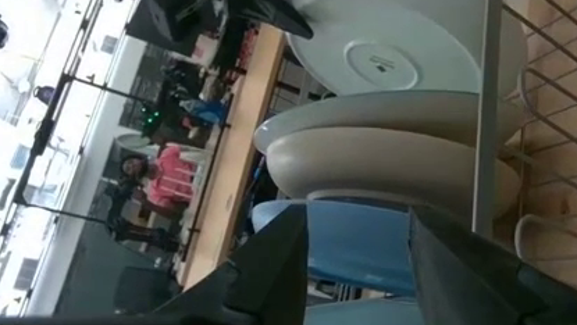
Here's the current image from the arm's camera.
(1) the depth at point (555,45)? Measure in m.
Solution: 0.32
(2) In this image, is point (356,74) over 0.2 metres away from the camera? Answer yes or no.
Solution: Yes.
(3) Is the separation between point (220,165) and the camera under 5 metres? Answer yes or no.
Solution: Yes.
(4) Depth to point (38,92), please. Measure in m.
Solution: 3.61
